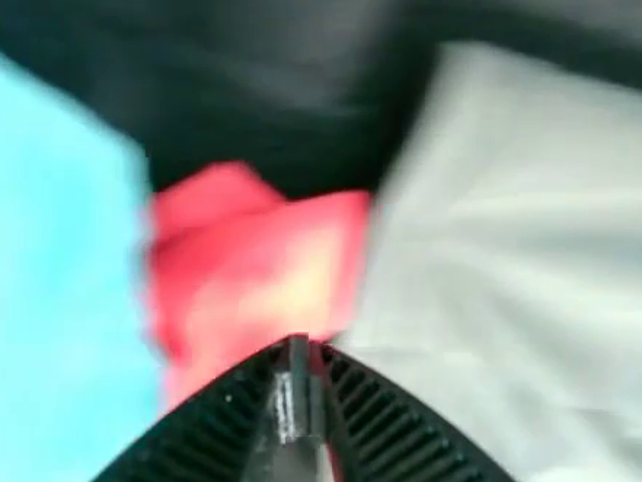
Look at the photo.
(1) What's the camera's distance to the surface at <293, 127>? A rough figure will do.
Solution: 16 cm
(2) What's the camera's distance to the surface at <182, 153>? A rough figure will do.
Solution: 16 cm
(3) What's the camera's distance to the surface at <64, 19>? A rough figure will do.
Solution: 15 cm
